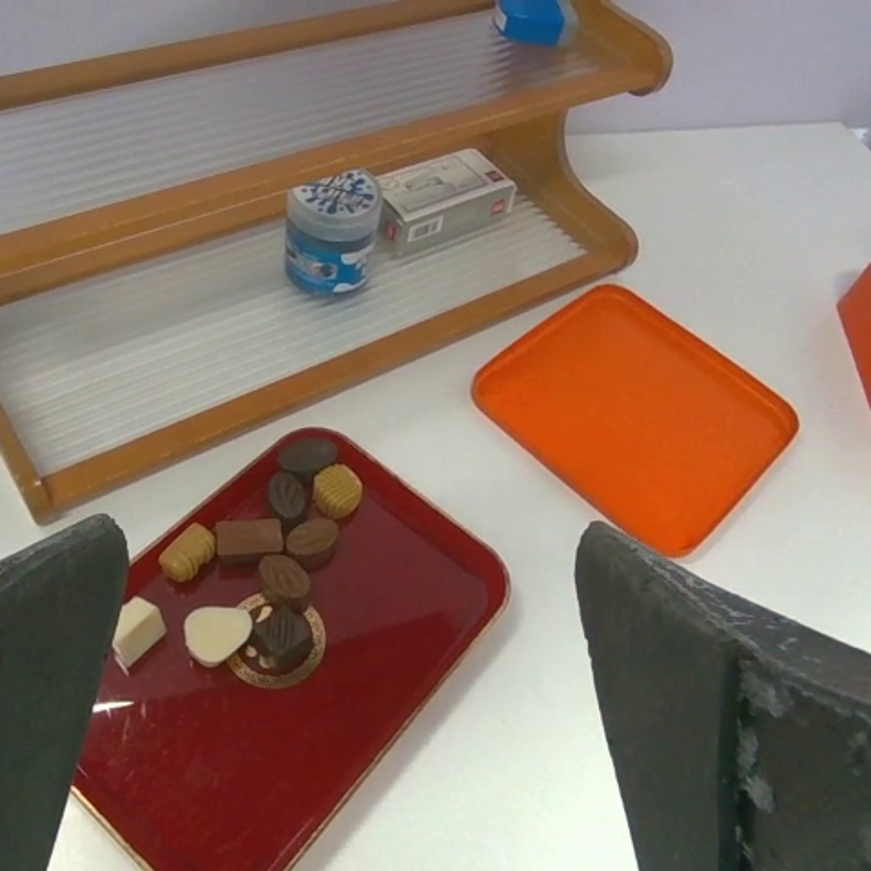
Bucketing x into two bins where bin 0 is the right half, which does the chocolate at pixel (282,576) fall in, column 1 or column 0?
column 1
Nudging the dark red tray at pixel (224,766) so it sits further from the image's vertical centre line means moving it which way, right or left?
left
